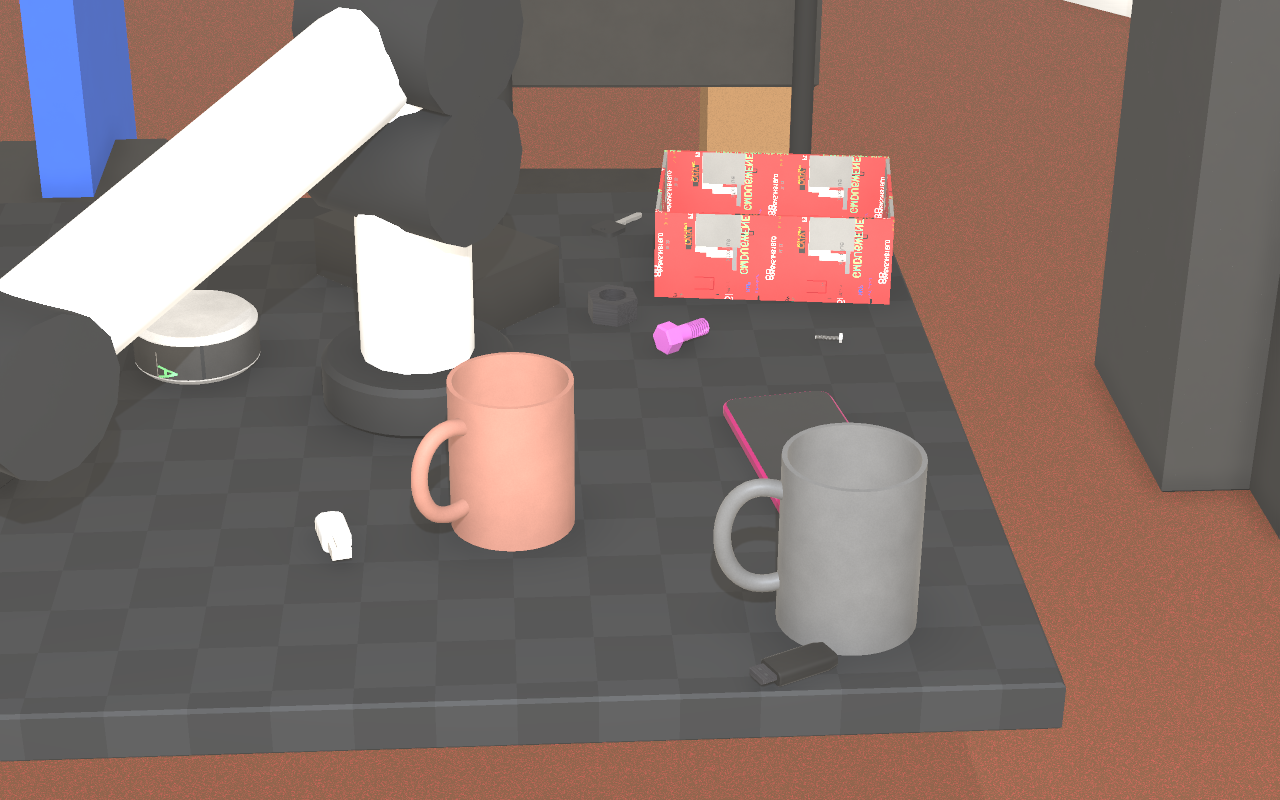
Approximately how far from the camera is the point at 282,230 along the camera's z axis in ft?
5.972

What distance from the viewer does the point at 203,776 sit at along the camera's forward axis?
2.634 m

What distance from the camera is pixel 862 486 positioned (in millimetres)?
1333

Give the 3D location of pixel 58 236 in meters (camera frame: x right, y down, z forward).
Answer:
(-0.331, -0.093, 1.340)

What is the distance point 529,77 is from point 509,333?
1351mm

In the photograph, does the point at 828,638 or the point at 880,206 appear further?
the point at 880,206

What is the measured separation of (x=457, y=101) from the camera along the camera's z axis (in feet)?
4.697

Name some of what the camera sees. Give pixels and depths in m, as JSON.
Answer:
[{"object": "plug", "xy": [795, 664], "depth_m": 1.271}, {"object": "mug", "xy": [505, 452], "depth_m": 1.363}]

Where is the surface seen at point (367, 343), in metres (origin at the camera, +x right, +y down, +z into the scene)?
(-0.177, -0.037, 1.530)

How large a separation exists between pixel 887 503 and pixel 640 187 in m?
1.757

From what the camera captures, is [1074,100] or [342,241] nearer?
[342,241]

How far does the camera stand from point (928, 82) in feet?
15.451

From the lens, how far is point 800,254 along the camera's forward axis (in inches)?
66.65

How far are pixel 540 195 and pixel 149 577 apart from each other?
0.622 meters

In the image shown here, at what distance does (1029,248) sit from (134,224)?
2.801m

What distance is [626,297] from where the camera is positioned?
5.490ft

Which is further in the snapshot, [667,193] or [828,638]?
[667,193]

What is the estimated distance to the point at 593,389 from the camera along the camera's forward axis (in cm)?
158.2
